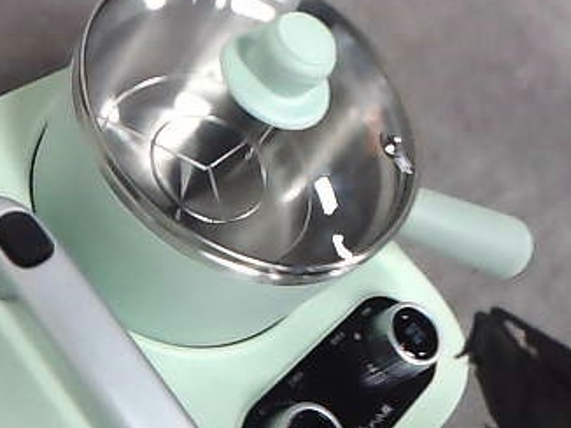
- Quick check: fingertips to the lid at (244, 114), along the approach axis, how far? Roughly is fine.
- 0.21 m
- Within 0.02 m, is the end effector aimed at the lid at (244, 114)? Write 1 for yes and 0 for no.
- 0
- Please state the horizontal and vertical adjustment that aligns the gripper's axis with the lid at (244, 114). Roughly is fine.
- right by 0.02 m, then down by 0.03 m
